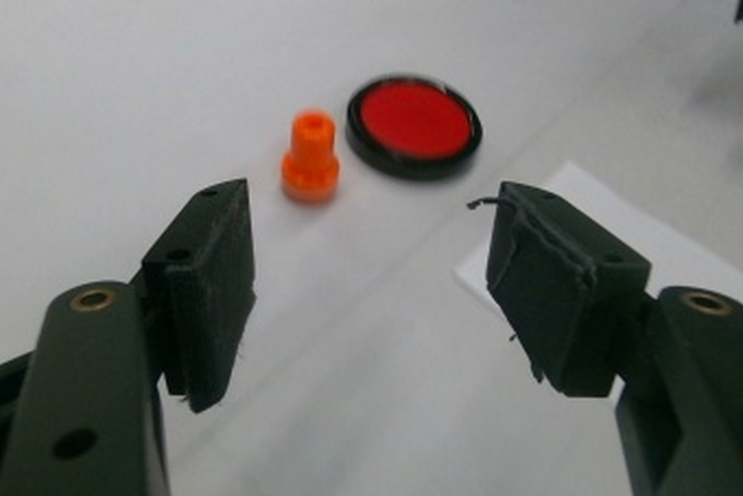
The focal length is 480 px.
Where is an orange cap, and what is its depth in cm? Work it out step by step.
Location: (311, 160)
Edges: (310, 110), (310, 202)
Span in pixels = 202 - 110 = 92 px
Physical span ≈ 3.9 cm
Depth = focal length × physical span / span in pixels = 480 × 3.9 / 92 = 20.3 cm
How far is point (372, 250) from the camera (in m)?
0.203
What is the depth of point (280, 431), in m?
0.156
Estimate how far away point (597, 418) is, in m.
0.172
